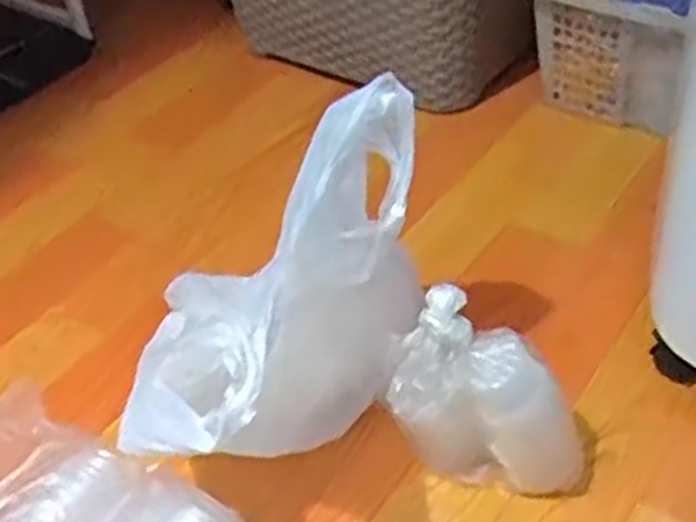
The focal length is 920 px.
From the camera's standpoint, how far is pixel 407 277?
2.459 feet

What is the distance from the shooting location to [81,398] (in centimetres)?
81.6

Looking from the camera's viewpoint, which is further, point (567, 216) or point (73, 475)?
point (567, 216)

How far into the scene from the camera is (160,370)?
0.557 meters

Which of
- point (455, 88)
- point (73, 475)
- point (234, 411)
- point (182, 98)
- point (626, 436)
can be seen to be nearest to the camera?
point (234, 411)

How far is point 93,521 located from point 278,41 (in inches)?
26.88

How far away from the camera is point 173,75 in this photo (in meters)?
1.202

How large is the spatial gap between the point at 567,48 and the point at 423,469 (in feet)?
1.663

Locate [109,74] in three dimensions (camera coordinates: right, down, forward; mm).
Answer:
(-321, -251, 1248)

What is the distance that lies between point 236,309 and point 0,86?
83.5cm

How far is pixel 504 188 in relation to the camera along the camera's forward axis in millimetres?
1151

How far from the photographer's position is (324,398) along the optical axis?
2.437 feet

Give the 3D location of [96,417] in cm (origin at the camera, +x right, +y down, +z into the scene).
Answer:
(-21.9, 13.6, 80.8)

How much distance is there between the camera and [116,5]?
1.219 metres

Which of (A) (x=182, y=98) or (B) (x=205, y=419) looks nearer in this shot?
(B) (x=205, y=419)

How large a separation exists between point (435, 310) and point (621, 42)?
44.0 centimetres

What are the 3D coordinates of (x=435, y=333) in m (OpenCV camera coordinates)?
(0.061, 0.051, 0.641)

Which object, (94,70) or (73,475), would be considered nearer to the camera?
(73,475)

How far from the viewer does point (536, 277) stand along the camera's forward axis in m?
0.857

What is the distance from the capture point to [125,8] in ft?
4.004

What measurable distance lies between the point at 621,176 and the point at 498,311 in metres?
0.309

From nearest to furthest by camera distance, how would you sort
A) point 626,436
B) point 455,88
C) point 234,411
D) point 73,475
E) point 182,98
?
point 234,411, point 73,475, point 626,436, point 455,88, point 182,98

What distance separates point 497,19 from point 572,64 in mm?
97
